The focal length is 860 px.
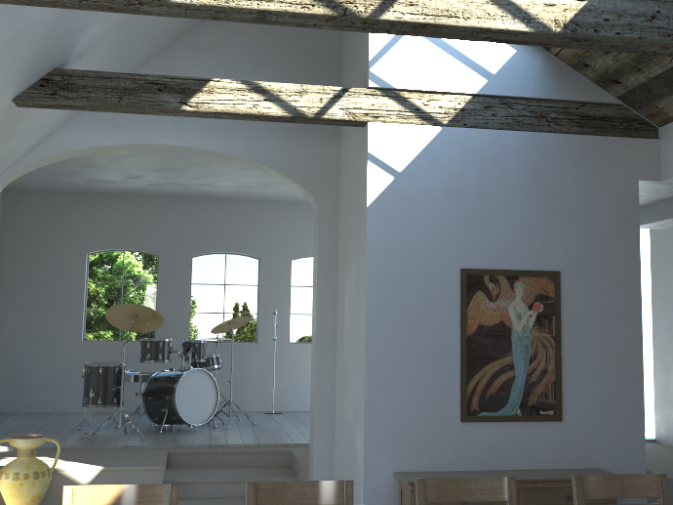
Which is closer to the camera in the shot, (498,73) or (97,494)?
(97,494)

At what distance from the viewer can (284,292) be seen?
12.3 m

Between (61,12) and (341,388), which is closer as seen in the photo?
(61,12)

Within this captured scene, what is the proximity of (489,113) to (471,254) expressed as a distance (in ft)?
3.38

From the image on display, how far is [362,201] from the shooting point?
6128 mm

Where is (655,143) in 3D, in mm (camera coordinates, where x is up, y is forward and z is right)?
(812, 6324, 2378)

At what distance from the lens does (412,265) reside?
5.96 m

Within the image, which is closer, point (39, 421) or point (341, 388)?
point (341, 388)

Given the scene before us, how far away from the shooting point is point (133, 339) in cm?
1199

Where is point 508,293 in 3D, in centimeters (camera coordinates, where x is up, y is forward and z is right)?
(-29, 605, 121)

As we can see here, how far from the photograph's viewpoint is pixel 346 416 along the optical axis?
650 centimetres

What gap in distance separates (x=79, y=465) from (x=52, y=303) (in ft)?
15.4

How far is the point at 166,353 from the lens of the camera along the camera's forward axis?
9719 millimetres

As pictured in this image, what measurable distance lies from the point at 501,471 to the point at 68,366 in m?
7.50

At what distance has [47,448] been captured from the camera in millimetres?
8411

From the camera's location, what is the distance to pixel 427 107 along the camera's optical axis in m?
6.09

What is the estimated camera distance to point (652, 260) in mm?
9497

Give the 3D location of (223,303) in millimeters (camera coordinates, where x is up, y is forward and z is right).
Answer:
(-705, 12207, -1571)

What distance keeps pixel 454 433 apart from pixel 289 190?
607 cm

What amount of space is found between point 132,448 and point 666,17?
21.0 feet

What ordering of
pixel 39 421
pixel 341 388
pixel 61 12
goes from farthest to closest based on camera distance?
1. pixel 39 421
2. pixel 341 388
3. pixel 61 12

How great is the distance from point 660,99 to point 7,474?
5.69m

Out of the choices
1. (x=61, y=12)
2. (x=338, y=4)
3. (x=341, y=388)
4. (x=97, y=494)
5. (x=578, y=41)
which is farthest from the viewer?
(x=341, y=388)
